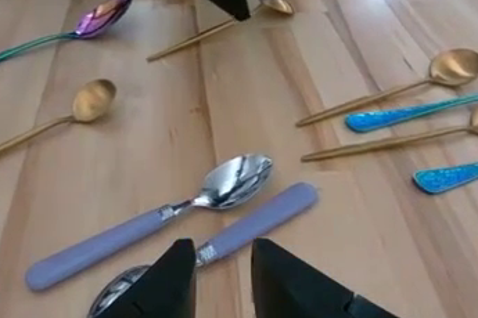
If the photo were rotated a quarter turn clockwise, would the gold spoon at x=93, y=101 end up nearer the top or bottom? Top
Which half of the frame is the better place to drop a tool that must not touch the teal handle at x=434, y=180, left or right? Left
In image coordinates where y increases downward, which object has the bigger y value: the teal handle or the gold spoon at x=93, y=101? The teal handle
Suppose another picture is butted against this photo's left edge. Is the teal handle nearer that shared border than the opposite edge? No
Scanning the camera image from right to left, does the purple-and-teal spoon at x=108, y=11 show up earlier than the gripper? No
If this photo were flipped top to bottom, would the silver spoon at x=234, y=181 appear to the left or right of the purple-and-teal spoon at x=108, y=11? Right
